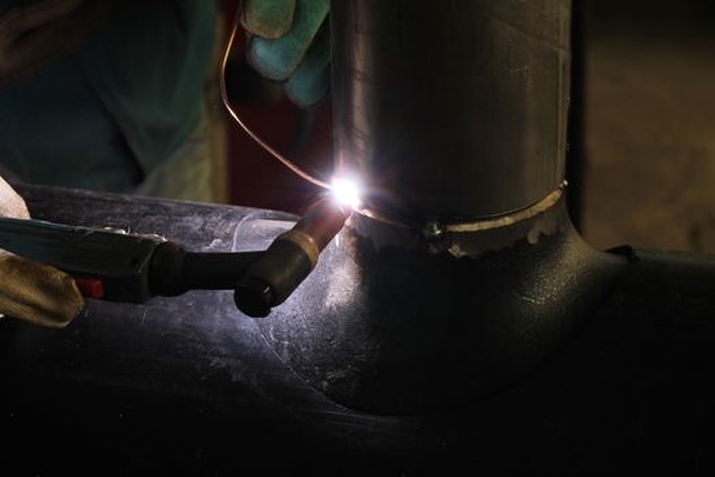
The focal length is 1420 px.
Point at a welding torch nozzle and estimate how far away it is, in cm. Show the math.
Location: (289, 259)
Endpoints: (241, 311), (338, 206)
Apparent size = √((338 − 241)² + (311 − 206)²) = 143 px
Actual size ≈ 7.5 cm
Distance = focal length × actual size / apparent size = 1420 × 7.5 / 143 = 74.5 cm
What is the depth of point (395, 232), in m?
0.794
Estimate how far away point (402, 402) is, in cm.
80.4
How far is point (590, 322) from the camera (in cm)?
81.3
